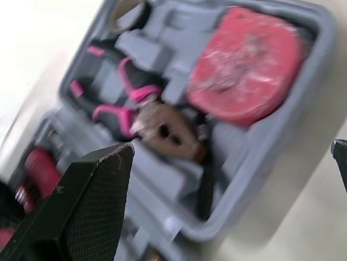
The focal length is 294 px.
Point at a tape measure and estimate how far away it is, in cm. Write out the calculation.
Position in the image: (248, 67)
Opposite edges: (221, 120), (272, 16)
Size in pixels = √((272 - 221)² + (120 - 16)²) = 116 px
Physical size ≈ 5.8 cm
Distance from the camera = focal length · physical size / size in pixels = 294 · 5.8 / 116 = 14.7 cm
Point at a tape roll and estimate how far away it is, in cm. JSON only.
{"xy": [128, 10], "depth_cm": 24.5}
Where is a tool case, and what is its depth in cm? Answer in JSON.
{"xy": [325, 26], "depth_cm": 12.8}
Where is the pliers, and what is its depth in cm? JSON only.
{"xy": [157, 123], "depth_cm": 17.8}
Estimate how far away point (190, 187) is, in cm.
15.6
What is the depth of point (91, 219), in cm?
6.7
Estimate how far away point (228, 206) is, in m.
0.14
